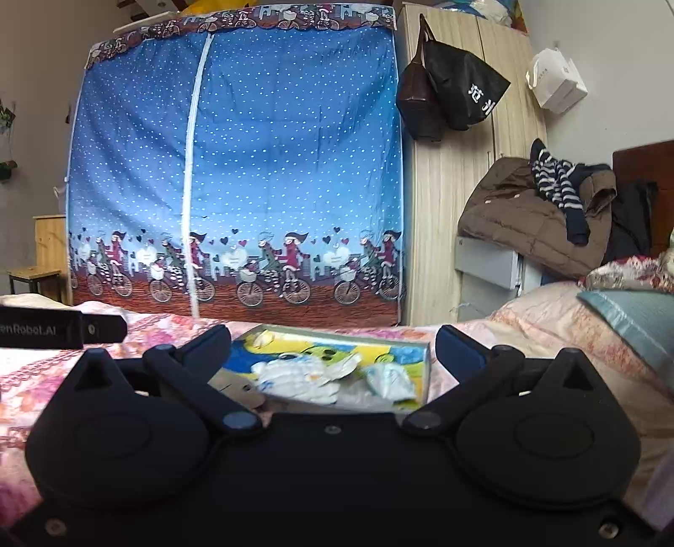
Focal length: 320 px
**Question:** Depth reading at pixel (348, 65)? Report lengths in mm. A rough figure will do.
**Answer:** 1021 mm

**Question:** Find the distance between pixel (237, 319) and the camera. Report lengths in mm. A rough figure will do.
**Answer:** 1076 mm

**Question:** what depth is pixel (306, 202) at
Report lengths in mm. A rough figure will do.
**Answer:** 1060 mm

**Question:** Find the difference in distance from the camera, pixel (378, 44) versus pixel (463, 437). Report lengths in mm. A rough figure will do.
**Answer:** 960 mm

**Question:** What depth does the camera see pixel (287, 49) at? Report lengths in mm. A rough figure will do.
**Answer:** 987 mm

